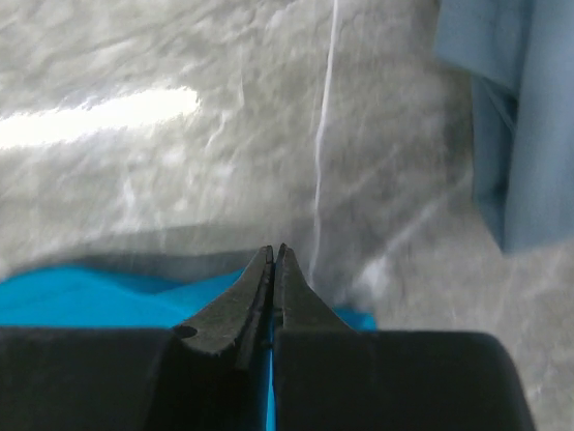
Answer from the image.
The distance separating the surface at <183, 249> and the surface at <246, 201> is roughly 0.033 m.
The distance of the surface at <91, 5> from the surface at <51, 312> is about 0.126 m.
The camera's distance to the surface at <198, 47> comes out to 0.144 m.
